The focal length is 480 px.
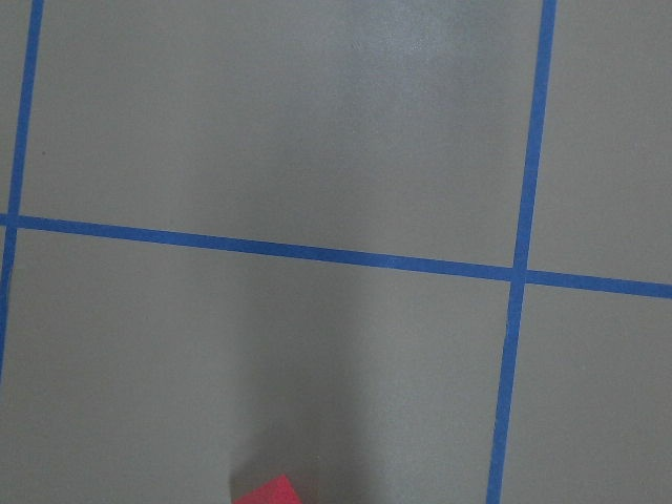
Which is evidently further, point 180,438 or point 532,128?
point 180,438

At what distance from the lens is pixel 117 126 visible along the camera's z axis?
15.32 inches

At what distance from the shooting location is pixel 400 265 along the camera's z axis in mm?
372

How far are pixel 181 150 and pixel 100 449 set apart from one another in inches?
9.88

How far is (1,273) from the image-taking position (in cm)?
39.9

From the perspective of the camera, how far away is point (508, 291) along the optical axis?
0.365 metres

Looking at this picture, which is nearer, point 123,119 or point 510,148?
point 510,148

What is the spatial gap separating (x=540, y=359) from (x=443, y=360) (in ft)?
0.235

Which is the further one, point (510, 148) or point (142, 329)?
point (142, 329)

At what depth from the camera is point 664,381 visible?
0.356 m

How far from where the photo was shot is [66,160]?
39.3 centimetres

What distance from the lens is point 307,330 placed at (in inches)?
14.89

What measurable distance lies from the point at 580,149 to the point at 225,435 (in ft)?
1.146

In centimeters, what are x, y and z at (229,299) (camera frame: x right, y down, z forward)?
(-8.4, 3.9, 38.3)

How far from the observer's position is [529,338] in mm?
364

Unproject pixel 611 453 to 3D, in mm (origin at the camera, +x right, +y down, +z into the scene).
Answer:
(205, 151, 360)

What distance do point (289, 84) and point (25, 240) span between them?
0.251 metres

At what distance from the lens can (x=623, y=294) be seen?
35.8cm

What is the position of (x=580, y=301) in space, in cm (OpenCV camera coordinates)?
(18.2, 3.8, 36.0)

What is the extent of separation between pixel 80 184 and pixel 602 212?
1.333 ft

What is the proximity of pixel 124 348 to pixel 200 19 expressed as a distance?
0.884 feet
